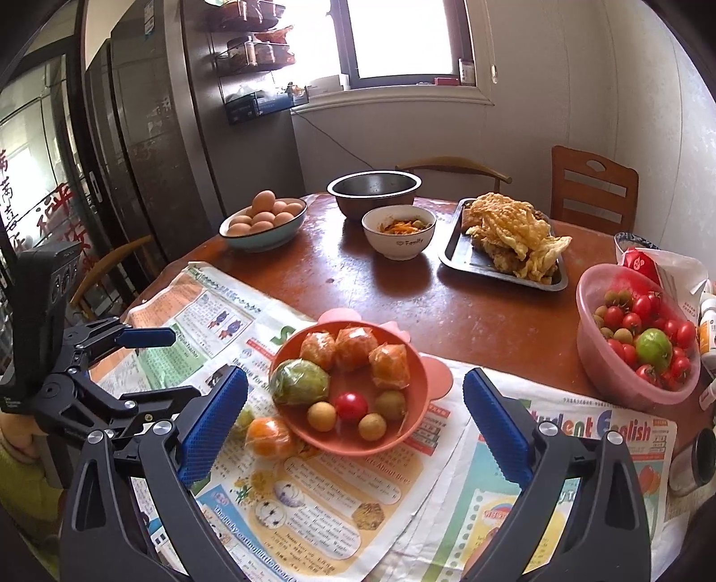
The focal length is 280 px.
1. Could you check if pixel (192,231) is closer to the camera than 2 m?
yes
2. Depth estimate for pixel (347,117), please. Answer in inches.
41.0
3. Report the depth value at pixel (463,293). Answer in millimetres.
345
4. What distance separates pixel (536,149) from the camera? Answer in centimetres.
84.7
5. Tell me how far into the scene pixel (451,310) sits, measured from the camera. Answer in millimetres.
326
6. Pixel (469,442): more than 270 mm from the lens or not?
no
